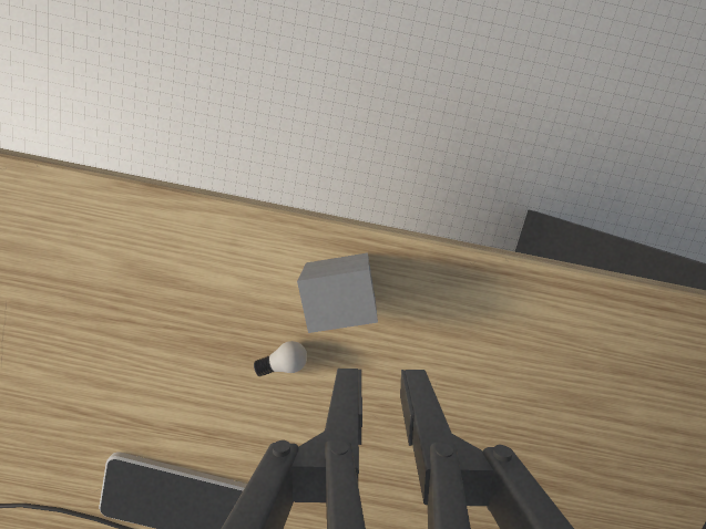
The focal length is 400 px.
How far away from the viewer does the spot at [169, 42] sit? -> 85.8 cm
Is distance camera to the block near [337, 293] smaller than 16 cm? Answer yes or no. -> No
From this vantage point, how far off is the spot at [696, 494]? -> 36.0 cm
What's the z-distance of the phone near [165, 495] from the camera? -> 35.8 cm
